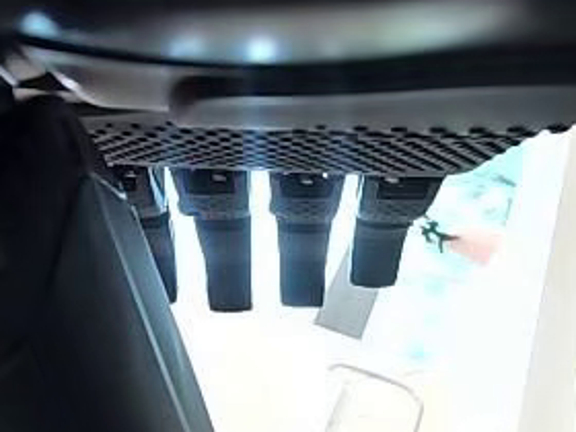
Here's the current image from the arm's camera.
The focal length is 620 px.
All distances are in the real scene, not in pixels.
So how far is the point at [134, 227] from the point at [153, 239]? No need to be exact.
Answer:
8 cm.
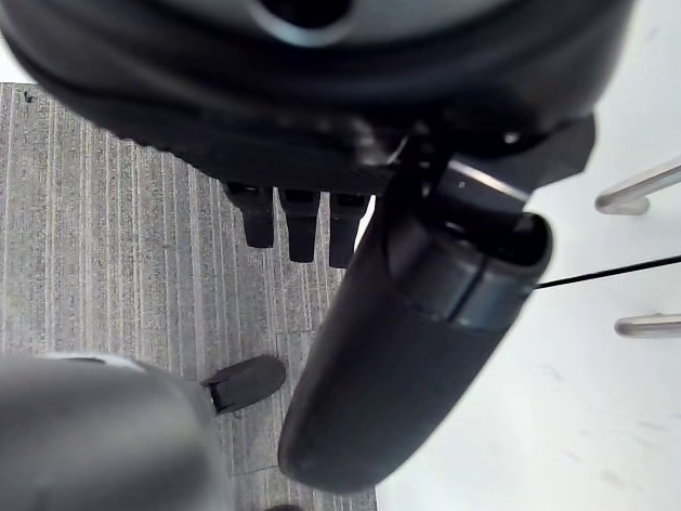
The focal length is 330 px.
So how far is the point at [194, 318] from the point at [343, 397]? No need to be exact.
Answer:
53 cm.
